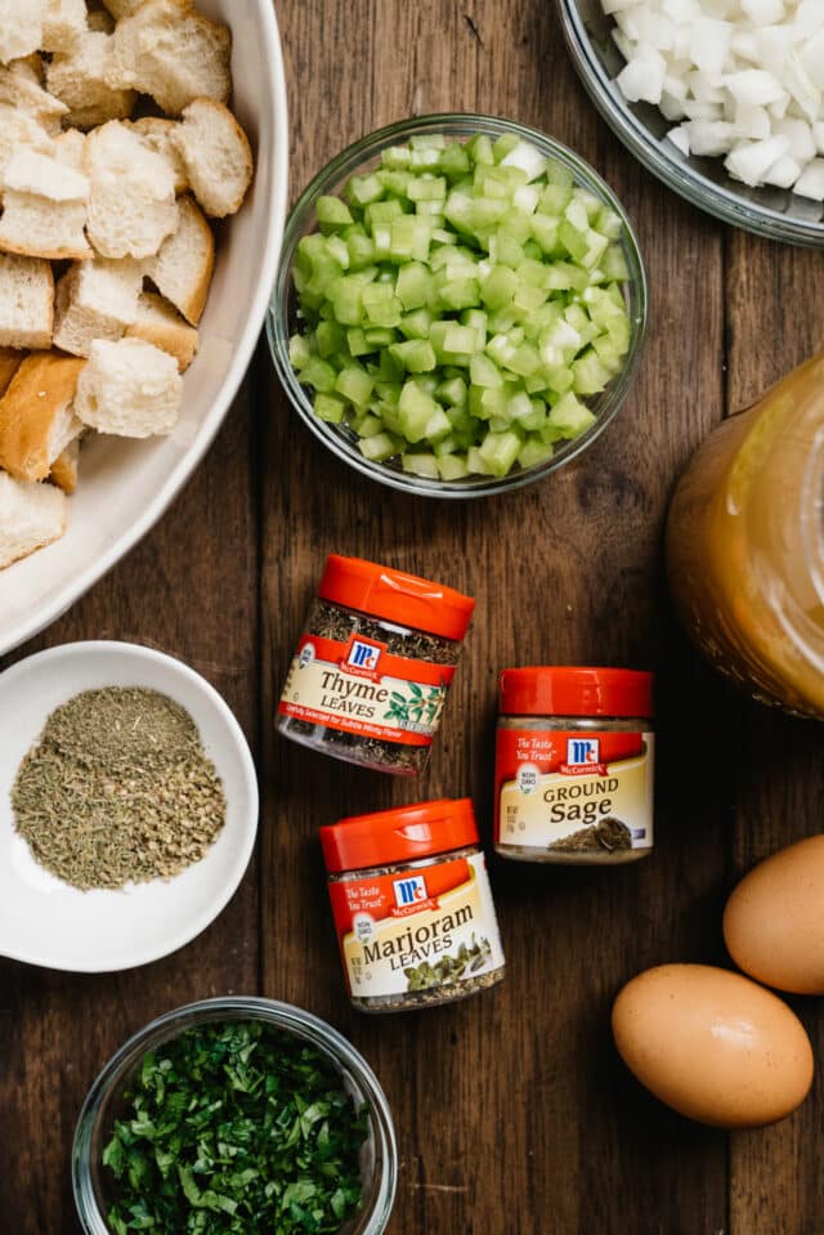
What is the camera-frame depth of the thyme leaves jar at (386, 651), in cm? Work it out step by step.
Edges: (406, 572), (346, 762)
Real size parallel to the image plane ≈ 5.5 cm
Size in the image = √((406 − 346)² + (762 − 572)²) = 199 px
Focal length ≈ 1840 px
Distance = focal length × real size / size in the image = 1840 × 5.5 / 199 = 50.9 cm
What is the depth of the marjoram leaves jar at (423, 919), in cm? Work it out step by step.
Edges: (392, 810), (432, 1006)
Real size parallel to the image plane ≈ 5.6 cm
Size in the image = √((432 − 392)² + (1006 − 810)²) = 200 px
Distance = focal length × real size / size in the image = 1840 × 5.6 / 200 = 51.5 cm
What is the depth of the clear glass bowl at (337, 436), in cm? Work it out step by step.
Edges: (455, 113), (455, 500)
Real size parallel to the image plane ≈ 11.1 cm
Size in the image = 500 − 113 = 387 px
Distance = focal length × real size / size in the image = 1840 × 11.1 / 387 = 52.8 cm
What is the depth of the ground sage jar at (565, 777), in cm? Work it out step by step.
Edges: (574, 666), (574, 863)
Real size parallel to the image plane ≈ 5.5 cm
Size in the image = 863 − 666 = 197 px
Distance = focal length × real size / size in the image = 1840 × 5.5 / 197 = 51.4 cm
